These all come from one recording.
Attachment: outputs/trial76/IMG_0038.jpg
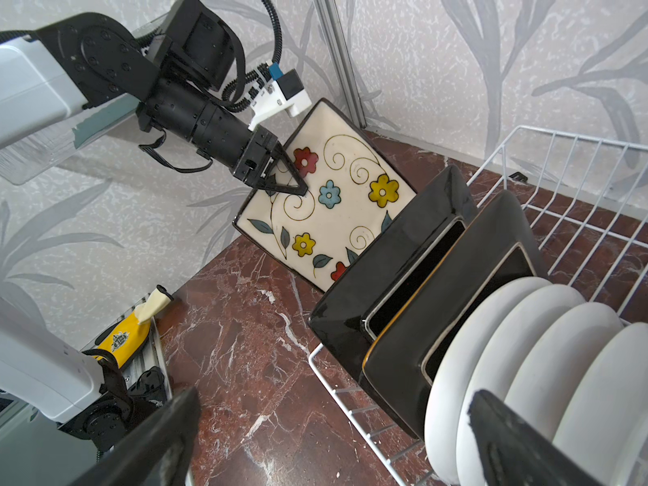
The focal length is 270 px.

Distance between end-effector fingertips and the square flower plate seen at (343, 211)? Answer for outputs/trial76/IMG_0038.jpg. About 34.3 cm.
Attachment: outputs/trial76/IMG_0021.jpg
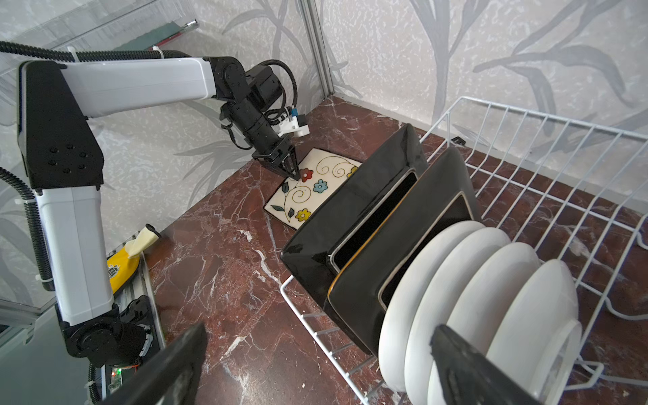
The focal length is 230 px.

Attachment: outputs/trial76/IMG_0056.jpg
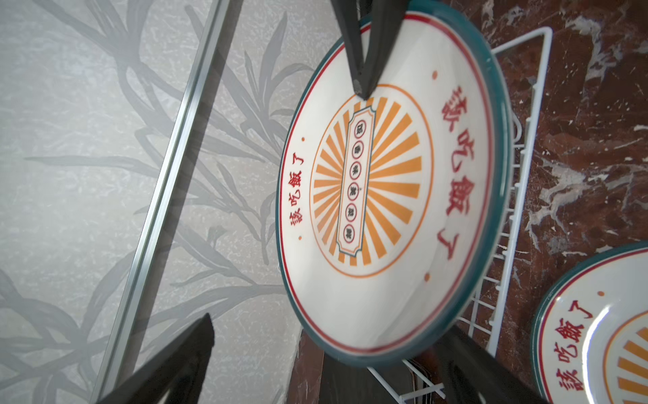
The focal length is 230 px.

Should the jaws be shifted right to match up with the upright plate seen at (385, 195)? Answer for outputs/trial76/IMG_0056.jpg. Yes.
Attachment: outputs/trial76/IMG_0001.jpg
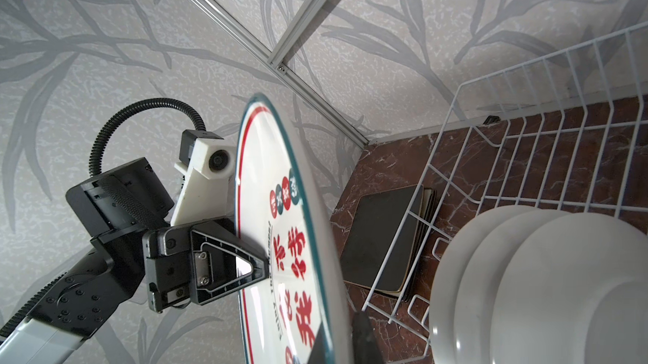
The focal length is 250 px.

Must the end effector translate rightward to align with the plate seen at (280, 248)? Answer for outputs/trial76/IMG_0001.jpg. No.
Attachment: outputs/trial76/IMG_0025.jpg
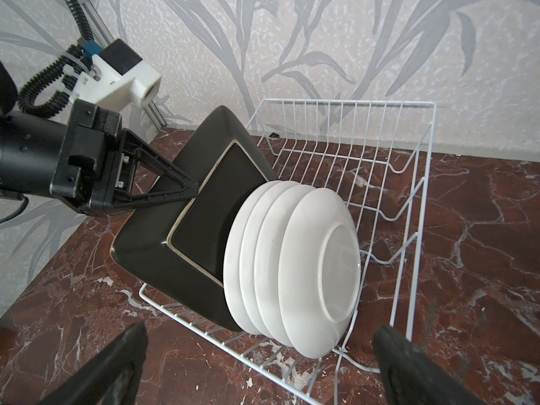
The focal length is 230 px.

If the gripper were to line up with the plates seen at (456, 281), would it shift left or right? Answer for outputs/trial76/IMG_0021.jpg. Right.
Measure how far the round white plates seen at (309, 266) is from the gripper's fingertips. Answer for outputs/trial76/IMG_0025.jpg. About 16.3 cm.
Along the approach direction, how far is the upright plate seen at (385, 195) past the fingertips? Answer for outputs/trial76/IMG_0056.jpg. About 6.0 cm.
